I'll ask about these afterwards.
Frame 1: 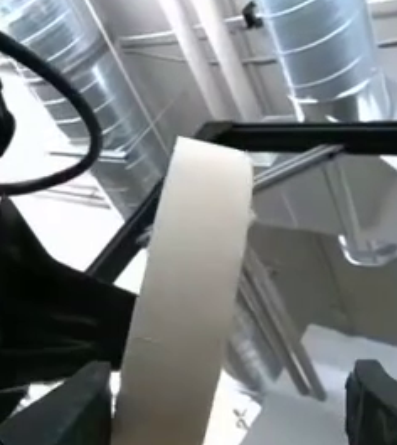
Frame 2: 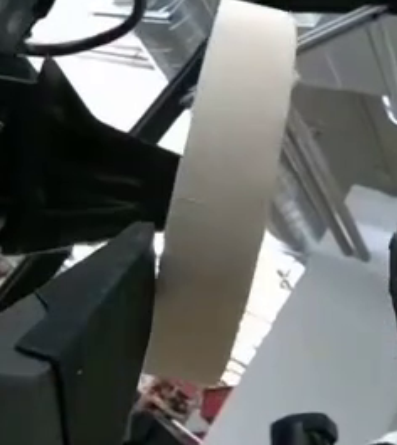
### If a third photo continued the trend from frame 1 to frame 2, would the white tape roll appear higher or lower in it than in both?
higher

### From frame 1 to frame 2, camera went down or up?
down

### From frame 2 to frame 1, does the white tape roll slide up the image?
no

